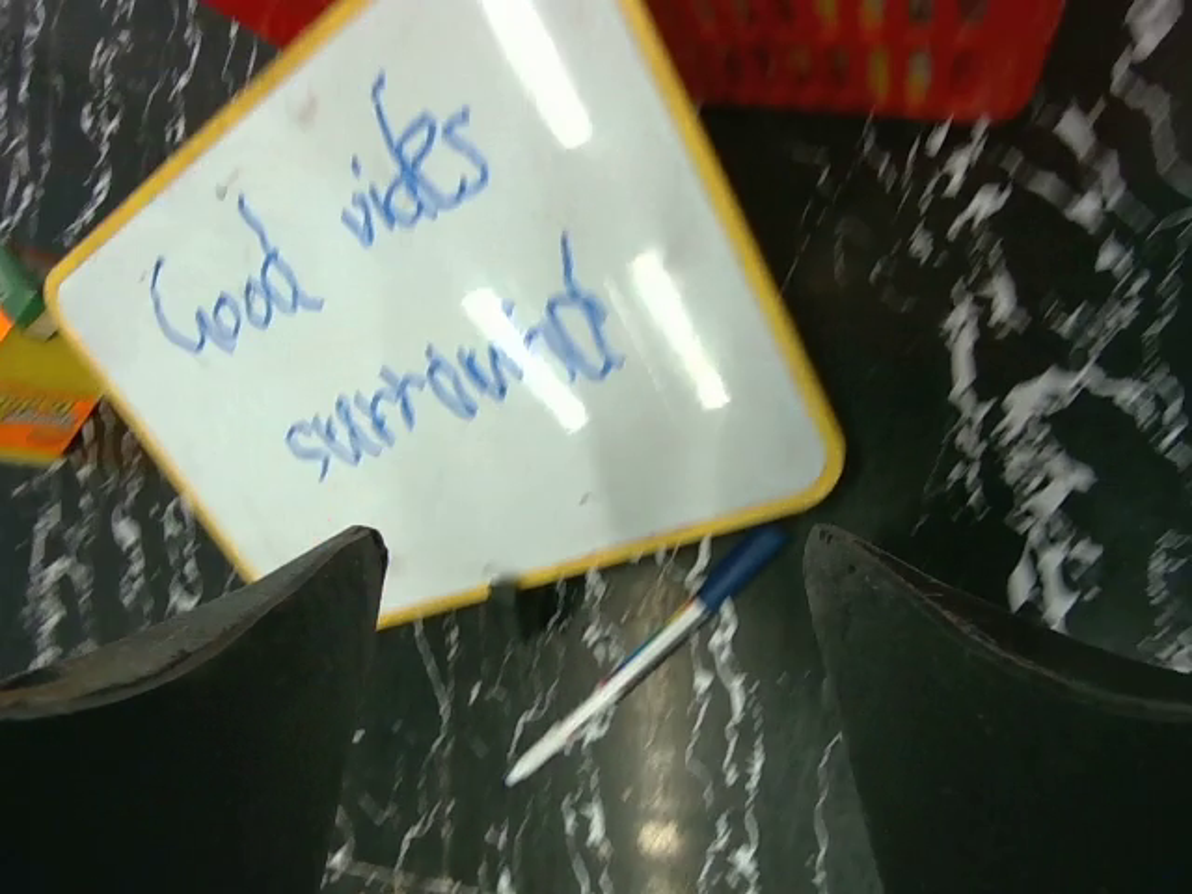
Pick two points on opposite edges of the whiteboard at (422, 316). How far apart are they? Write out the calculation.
Real size ≈ 21.1 cm
Edge pixels: (296, 44), (544, 580)
Size in pixels = √((544 - 296)² + (580 - 44)²) = 591 px
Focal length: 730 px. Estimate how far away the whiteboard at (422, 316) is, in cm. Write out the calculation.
Depth = focal length · real size / size in pixels = 730 · 21.1 / 591 = 26.1 cm
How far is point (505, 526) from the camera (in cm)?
29.8
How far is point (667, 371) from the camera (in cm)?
24.4
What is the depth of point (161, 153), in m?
0.525
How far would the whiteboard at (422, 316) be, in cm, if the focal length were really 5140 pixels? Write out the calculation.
Depth = focal length · real size / size in pixels = 5140 · 21.1 / 591 = 183.5 cm
